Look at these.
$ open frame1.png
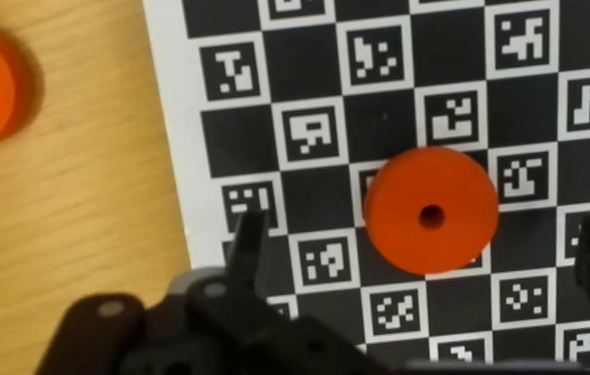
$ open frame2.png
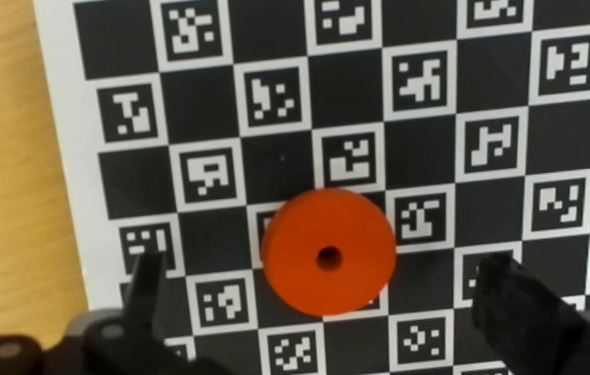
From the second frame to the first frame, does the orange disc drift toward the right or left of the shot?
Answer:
Right.
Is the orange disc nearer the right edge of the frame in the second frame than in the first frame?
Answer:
No.
